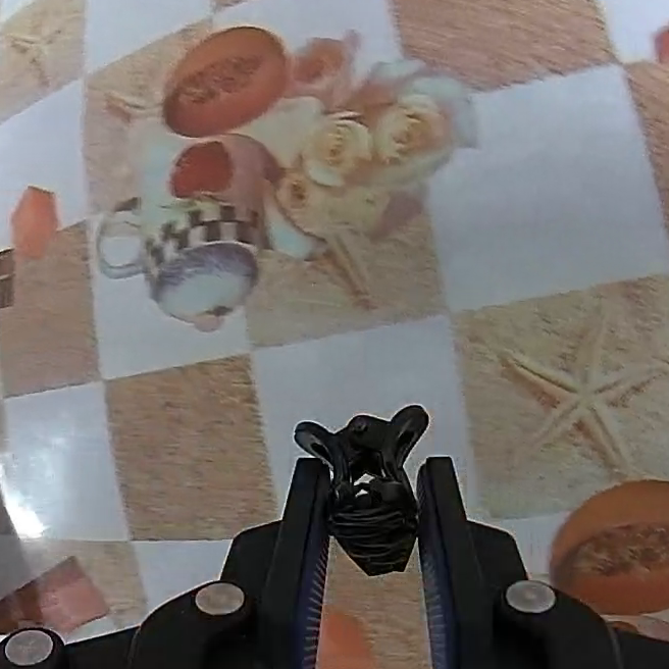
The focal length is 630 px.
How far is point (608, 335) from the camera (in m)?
0.167
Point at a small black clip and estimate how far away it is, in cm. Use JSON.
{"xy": [371, 502], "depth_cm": 10.7}
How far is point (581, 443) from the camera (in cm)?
16.8
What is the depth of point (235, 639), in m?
0.069
